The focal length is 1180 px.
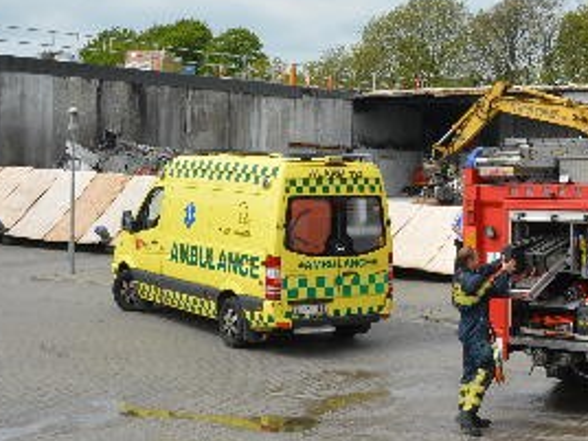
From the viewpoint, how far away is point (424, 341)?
52.2ft

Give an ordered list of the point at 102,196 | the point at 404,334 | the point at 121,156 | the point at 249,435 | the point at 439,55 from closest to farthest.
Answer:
the point at 249,435 → the point at 404,334 → the point at 102,196 → the point at 121,156 → the point at 439,55

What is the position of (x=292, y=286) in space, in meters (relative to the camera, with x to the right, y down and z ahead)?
(0.00, 0.79, 14.69)

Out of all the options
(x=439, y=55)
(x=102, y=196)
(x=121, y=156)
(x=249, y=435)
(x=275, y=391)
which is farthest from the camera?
(x=439, y=55)

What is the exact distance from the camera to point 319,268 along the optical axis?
1485 centimetres

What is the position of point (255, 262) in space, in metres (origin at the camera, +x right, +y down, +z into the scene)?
(-0.45, 0.50, 14.88)

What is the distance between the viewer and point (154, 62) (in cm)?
4205

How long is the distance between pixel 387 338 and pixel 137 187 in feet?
37.2

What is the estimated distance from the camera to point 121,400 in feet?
40.8

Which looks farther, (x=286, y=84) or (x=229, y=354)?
(x=286, y=84)

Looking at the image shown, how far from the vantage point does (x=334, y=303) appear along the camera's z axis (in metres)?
15.0

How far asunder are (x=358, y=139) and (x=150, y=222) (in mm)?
33475

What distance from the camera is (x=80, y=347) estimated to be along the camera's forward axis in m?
15.5

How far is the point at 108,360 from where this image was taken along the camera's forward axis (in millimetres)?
14627

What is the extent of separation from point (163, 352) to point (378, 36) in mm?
57734

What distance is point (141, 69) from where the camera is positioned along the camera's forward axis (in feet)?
132

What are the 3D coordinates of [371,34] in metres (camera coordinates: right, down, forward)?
(4.65, -11.29, 71.52)

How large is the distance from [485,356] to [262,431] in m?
2.11

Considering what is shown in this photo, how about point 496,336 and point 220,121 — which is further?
point 220,121

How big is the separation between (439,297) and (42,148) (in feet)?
66.2

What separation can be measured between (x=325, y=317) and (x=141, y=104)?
2636 centimetres

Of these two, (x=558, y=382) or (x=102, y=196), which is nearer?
(x=558, y=382)

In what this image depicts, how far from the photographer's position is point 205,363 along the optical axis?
14.5m
